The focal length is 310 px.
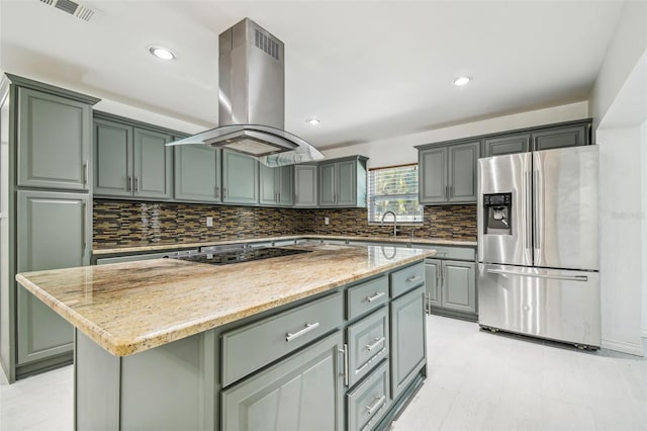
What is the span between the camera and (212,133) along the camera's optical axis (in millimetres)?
1887

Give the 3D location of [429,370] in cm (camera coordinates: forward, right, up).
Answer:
(239, 82, -121)

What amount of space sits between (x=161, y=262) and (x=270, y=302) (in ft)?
3.89

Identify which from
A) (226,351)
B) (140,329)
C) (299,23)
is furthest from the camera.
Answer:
(299,23)

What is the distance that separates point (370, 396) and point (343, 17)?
7.36 feet

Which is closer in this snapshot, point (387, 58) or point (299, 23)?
point (299, 23)

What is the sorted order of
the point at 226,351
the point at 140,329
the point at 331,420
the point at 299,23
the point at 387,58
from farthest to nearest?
the point at 387,58 → the point at 299,23 → the point at 331,420 → the point at 226,351 → the point at 140,329

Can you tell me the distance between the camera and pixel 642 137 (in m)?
2.74

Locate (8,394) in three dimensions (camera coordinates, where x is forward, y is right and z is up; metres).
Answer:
(2.12, -2.18, -1.23)

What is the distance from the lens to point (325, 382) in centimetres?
129

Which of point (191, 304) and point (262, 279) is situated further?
point (262, 279)

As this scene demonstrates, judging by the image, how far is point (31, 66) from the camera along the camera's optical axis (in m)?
2.51

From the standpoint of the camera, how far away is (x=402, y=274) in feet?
6.44

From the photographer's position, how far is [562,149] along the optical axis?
2.77 metres

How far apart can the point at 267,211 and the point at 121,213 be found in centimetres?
222

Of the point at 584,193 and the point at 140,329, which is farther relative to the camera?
the point at 584,193

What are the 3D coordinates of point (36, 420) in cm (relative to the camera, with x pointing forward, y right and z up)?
(185, -173, -124)

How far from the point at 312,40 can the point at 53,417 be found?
2.98 m

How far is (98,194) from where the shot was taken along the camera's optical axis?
9.78 ft

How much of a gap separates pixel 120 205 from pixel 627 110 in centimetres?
474

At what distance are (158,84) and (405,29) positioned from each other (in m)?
2.28

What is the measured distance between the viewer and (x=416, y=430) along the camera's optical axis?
174cm

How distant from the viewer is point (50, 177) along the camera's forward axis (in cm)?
241
